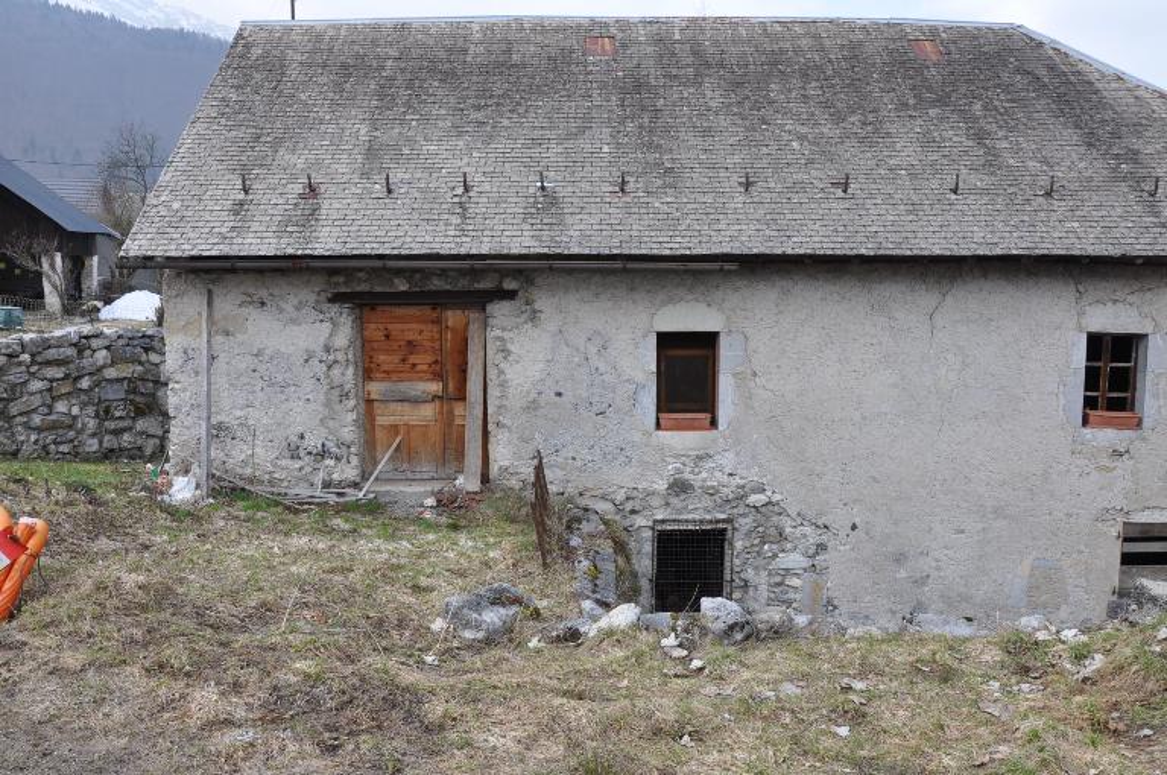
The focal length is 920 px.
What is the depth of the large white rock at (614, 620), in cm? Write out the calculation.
Endpoints: (591, 625), (640, 615)
Real size ≈ 35.9 cm
Apparent size = √((640 − 591)² + (625 − 615)²) = 50 px
Depth = focal length × real size ÷ apparent size = 920 × 35.9 ÷ 50 = 660.6 cm
